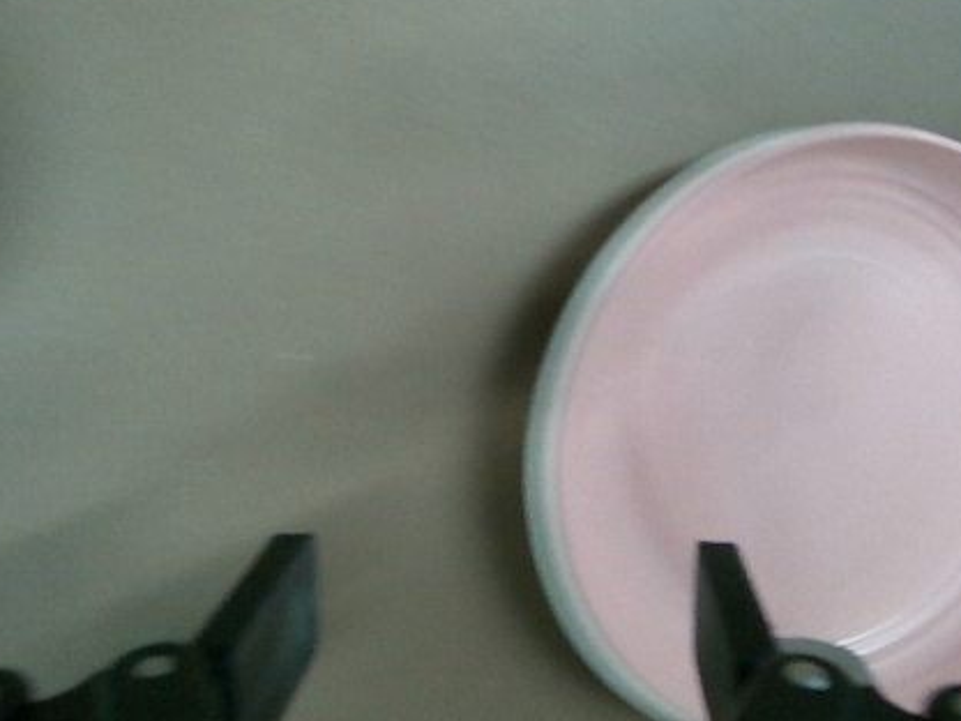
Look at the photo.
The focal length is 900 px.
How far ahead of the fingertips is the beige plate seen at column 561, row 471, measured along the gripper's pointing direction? 3.5 inches
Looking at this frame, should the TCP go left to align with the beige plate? Nope
